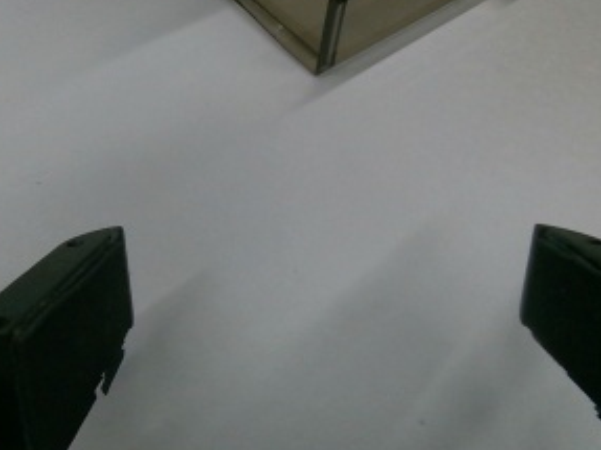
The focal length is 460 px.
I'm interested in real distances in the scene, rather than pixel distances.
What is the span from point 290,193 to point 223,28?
0.079 m

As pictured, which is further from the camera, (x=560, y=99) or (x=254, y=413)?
(x=560, y=99)

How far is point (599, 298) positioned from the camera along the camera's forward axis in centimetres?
7.3

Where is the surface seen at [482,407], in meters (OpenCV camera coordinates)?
(0.043, 0.043, 0.109)

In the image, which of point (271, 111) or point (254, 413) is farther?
point (271, 111)

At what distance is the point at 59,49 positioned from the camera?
0.159 m

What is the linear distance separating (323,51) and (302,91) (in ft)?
0.049

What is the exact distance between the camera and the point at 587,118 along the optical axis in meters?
0.162

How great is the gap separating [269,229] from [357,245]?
25 millimetres

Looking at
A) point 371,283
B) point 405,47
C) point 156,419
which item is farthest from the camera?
point 405,47

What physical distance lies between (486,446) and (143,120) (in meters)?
0.132

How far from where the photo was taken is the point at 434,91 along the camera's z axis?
16.3 cm

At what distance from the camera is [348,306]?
4.70 inches

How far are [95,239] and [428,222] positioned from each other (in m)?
0.092

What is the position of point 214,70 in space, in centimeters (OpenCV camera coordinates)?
(-3.1, -5.5, 16.0)

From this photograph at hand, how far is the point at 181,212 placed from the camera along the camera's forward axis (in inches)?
5.09

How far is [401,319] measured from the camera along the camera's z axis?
0.390ft

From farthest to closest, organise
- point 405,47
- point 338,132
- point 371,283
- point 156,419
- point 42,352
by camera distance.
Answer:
point 405,47 → point 338,132 → point 371,283 → point 156,419 → point 42,352

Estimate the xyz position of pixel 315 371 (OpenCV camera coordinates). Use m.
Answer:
(0.003, 0.035, 0.110)

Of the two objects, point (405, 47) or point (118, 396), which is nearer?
point (118, 396)

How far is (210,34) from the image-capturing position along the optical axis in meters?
0.169

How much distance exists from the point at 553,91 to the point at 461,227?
7.5 cm

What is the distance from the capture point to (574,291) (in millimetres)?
78
